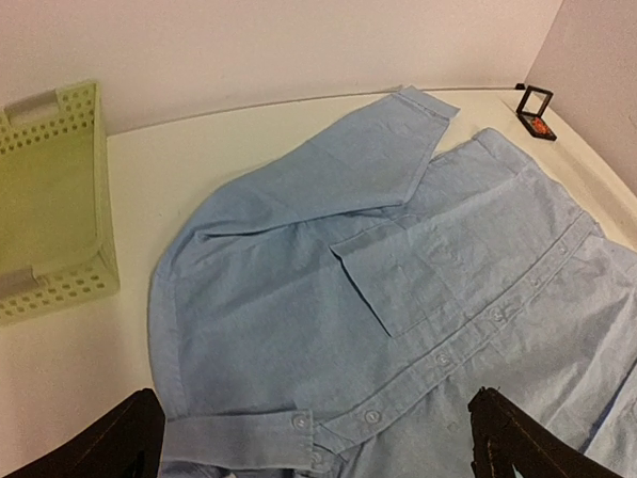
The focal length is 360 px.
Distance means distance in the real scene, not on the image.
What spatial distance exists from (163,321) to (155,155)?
236 mm

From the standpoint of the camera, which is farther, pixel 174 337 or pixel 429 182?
pixel 429 182

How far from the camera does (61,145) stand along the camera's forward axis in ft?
1.336

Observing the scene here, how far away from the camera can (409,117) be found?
0.552m

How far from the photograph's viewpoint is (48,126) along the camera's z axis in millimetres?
385

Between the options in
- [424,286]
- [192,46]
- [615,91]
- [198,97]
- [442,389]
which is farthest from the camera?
[615,91]

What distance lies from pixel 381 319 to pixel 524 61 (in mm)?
794

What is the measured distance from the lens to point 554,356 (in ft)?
1.056

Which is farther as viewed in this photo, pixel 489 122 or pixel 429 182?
pixel 489 122

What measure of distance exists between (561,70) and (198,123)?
0.830m

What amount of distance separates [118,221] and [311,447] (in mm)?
301

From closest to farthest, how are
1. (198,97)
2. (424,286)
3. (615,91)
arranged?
(424,286), (198,97), (615,91)

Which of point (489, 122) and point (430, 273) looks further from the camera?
point (489, 122)

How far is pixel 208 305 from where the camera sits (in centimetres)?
31.2

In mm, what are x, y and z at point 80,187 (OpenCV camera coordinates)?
(-290, -62, 374)

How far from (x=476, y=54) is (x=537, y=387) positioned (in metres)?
0.654

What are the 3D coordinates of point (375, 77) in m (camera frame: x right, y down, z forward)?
(0.101, -0.286, 0.596)

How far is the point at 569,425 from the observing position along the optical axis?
27.8 cm

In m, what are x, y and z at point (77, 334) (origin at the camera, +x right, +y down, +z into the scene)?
(-0.222, 0.090, 0.277)

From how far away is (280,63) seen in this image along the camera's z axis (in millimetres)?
500

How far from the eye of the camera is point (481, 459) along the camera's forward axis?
0.084 metres

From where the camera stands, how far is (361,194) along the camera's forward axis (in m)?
0.414

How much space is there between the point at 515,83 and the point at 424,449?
0.890 meters
